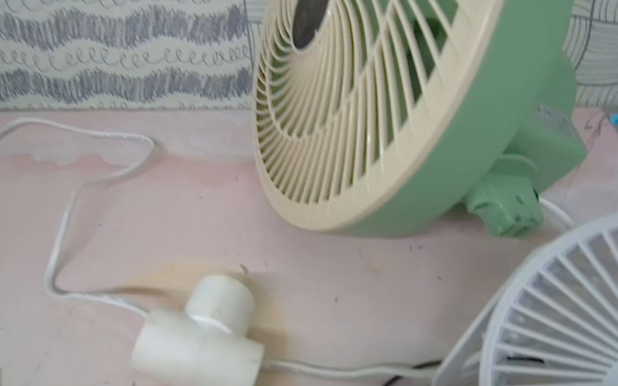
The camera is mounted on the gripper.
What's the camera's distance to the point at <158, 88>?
484 millimetres
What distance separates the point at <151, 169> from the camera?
387 millimetres
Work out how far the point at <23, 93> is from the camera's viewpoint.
497 millimetres
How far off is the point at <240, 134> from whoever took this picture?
423 millimetres
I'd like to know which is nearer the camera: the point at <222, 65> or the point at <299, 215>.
the point at <299, 215>
